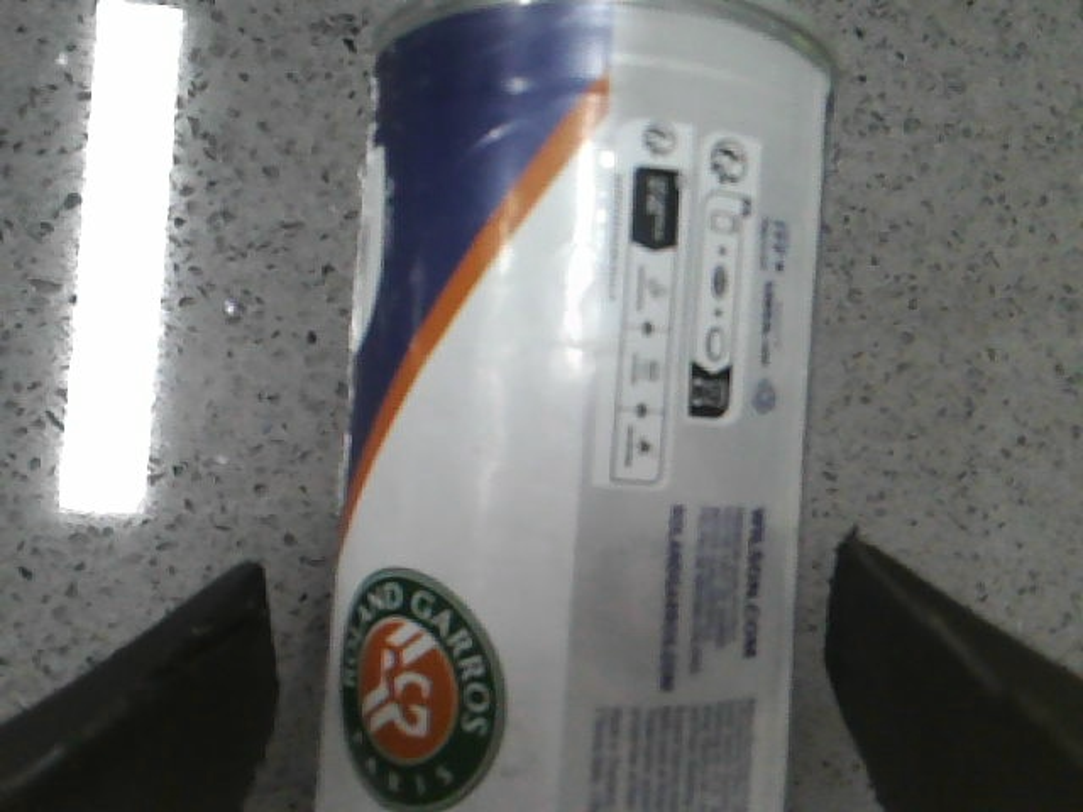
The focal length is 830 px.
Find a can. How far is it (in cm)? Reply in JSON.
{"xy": [576, 389], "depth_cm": 9.5}
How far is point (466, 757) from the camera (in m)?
0.10
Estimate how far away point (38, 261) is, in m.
0.14
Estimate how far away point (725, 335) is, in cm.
10.0
